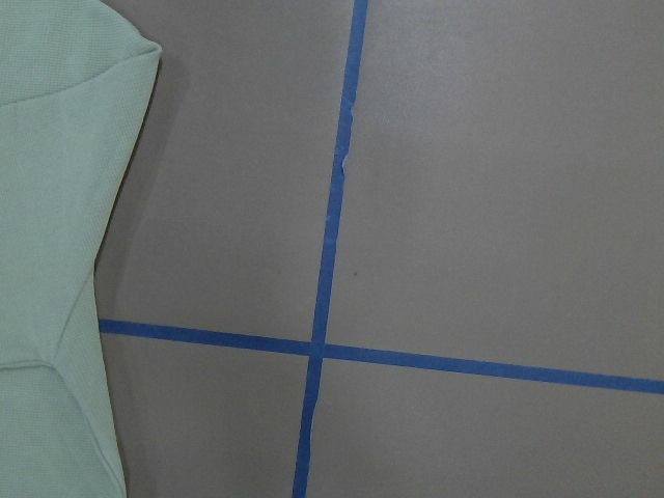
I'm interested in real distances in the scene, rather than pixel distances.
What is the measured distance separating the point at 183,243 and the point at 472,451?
255 millimetres

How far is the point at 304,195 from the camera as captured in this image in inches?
13.55

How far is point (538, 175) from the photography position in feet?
1.138

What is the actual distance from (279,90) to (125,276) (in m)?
0.173

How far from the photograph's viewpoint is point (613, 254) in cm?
34.7

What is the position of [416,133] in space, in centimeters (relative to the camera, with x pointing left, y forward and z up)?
(-6.0, 34.6, 8.2)

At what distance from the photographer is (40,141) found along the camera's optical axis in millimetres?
342

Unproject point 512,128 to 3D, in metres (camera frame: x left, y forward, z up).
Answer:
(-0.129, 0.347, 0.086)

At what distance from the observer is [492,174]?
1.136ft

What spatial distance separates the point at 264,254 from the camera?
343 mm

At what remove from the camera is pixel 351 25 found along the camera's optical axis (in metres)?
0.346

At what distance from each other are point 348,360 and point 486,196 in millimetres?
154

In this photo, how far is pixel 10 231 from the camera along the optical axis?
0.340 metres

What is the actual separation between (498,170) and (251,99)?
0.185 m

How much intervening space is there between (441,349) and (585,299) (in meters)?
0.111

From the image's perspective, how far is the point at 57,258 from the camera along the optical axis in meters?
0.337

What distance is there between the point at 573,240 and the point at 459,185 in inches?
3.61

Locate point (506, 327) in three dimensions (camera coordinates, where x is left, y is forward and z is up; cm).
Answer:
(-12.5, 34.5, -5.7)
